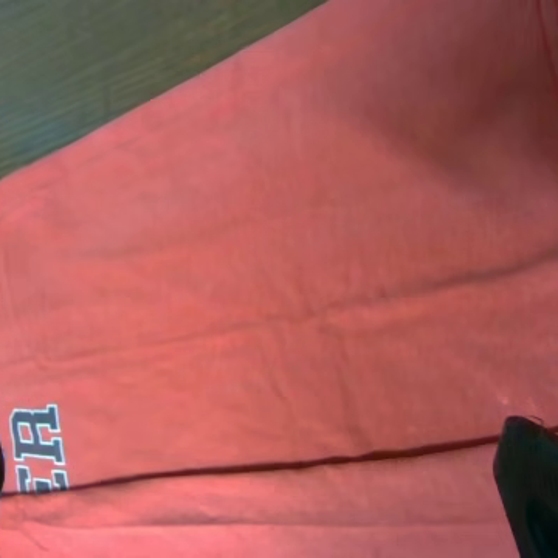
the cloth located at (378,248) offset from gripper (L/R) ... right by 6 centimeters
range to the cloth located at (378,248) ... 22 centimeters
